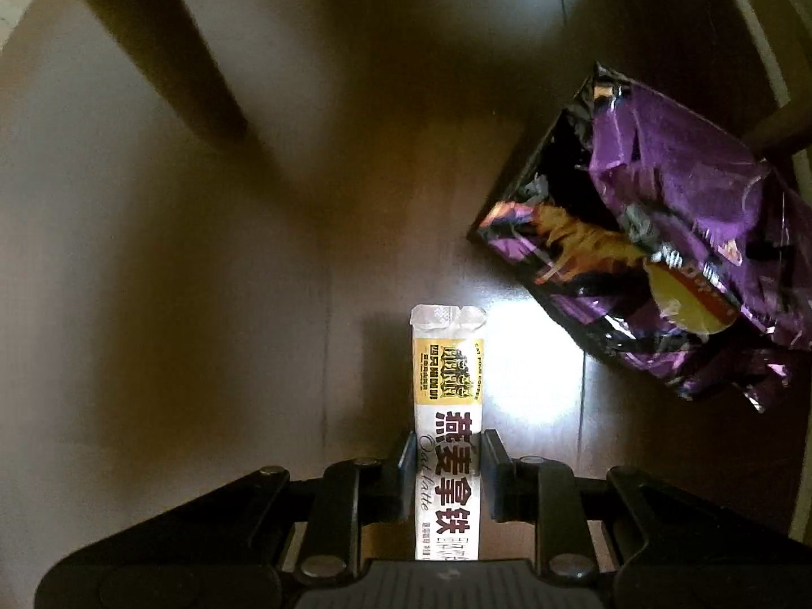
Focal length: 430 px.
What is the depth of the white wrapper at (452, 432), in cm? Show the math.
Real size ≈ 1.9 cm
Opposite edges: (416, 432), (477, 432)
Size in pixels = 477 − 416 = 61 px
Depth = focal length × real size ÷ size in pixels = 430 × 1.9 ÷ 61 = 13.4 cm
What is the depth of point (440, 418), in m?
0.129
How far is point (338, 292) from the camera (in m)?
0.213
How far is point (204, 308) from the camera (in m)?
0.206
